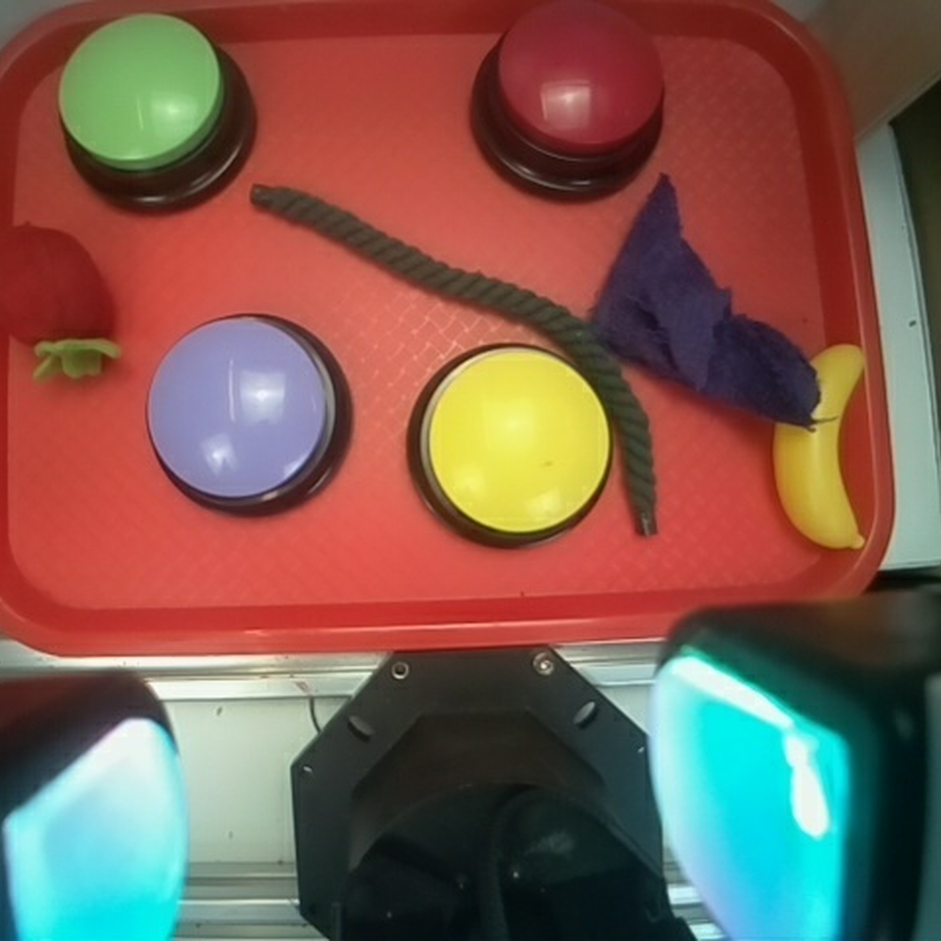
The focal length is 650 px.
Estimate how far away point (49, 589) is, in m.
0.284
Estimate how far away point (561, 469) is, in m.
0.254
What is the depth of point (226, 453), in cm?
25.9
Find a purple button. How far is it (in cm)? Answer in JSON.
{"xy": [244, 408], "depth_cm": 25.8}
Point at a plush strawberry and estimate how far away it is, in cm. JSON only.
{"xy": [48, 295], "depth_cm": 25.3}
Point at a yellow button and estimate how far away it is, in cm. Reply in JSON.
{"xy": [516, 444], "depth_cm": 25.3}
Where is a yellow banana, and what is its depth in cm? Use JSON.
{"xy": [818, 471], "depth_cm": 27.2}
